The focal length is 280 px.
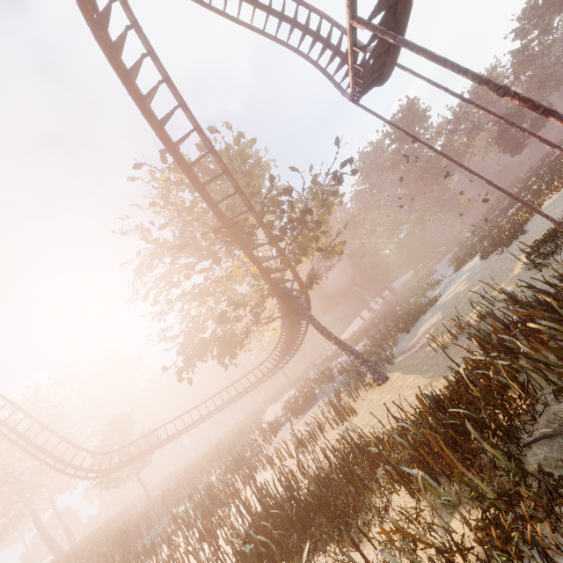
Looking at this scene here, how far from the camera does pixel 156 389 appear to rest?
67188 mm

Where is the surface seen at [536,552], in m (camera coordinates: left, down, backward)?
(-3.03, 3.23, -3.35)

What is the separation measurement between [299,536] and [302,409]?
14.4 m

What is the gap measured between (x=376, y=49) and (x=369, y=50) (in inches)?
261

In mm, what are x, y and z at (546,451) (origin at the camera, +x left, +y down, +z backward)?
(-4748, 3047, -5039)

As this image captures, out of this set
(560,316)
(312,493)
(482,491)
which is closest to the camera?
(482,491)

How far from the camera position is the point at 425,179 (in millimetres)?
56406

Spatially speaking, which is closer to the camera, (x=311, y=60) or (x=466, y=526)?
(x=466, y=526)

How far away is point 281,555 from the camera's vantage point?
777 cm

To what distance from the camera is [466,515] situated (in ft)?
15.3

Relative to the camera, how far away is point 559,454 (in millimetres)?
4961

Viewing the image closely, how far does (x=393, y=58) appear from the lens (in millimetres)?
9312

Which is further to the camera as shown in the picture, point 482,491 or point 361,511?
point 361,511

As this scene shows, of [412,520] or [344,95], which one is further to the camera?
[344,95]

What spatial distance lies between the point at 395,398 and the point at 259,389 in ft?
214

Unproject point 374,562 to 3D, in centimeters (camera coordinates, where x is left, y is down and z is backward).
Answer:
(-198, 599, -600)

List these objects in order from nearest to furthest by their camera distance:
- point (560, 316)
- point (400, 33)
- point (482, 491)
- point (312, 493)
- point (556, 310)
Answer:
point (482, 491), point (560, 316), point (556, 310), point (400, 33), point (312, 493)

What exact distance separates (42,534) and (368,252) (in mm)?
69826

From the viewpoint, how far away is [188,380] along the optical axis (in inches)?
654

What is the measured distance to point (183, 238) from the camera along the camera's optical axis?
48.8 feet

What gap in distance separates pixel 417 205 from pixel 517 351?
265 feet

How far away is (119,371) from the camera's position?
6988 centimetres

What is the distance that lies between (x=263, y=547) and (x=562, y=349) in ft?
29.8
